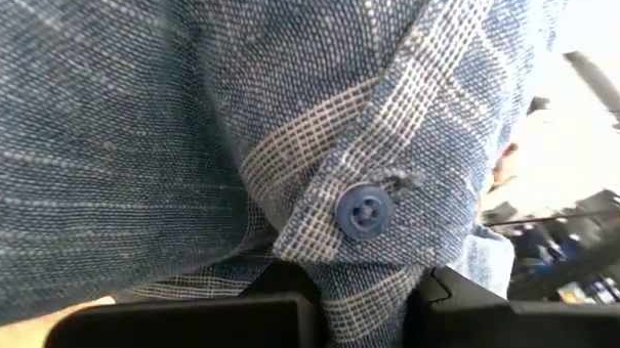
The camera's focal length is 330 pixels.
Question: Compared with the blue button @ (365,210), is the spot at pixel (232,258) closer to the camera? Answer yes or no.
Answer: no

Question: How far is the spot at pixel (147,254) from me, looking through this camera in centimetres? Number only.
Answer: 8.8

Question: Please tell me the depth of the spot at pixel (509,104) as seen from the camera. Measure in centimetres. Number only.
Answer: 7.1

Question: the spot at pixel (334,10) further than 3cm from cam
Answer yes or no.
Answer: yes

Question: Tell me the distance between the camera and the spot at pixel (265,162). Measure in centimetres. Number only.
Answer: 7.4

Question: What's the camera's distance to the spot at pixel (31,156) in centimetres? Number only.
Answer: 6.5

